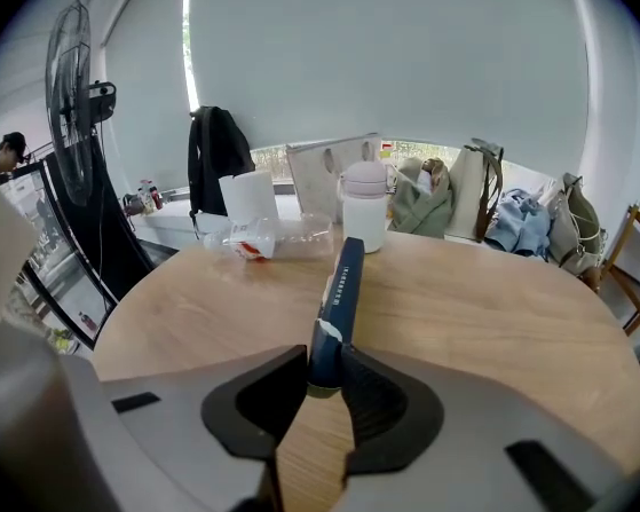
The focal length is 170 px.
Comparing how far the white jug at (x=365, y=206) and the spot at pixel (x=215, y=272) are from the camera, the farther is the spot at pixel (x=215, y=272).
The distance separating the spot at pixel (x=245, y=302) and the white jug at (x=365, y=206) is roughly 0.208 metres.
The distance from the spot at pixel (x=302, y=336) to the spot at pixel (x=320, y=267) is 0.112 metres.
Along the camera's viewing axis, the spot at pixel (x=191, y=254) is 0.330 metres out.
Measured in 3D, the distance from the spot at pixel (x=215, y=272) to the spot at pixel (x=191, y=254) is 0.119 metres.
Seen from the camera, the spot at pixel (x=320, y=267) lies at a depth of 0.259 metres.
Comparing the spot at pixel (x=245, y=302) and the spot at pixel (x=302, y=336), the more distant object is the spot at pixel (x=245, y=302).
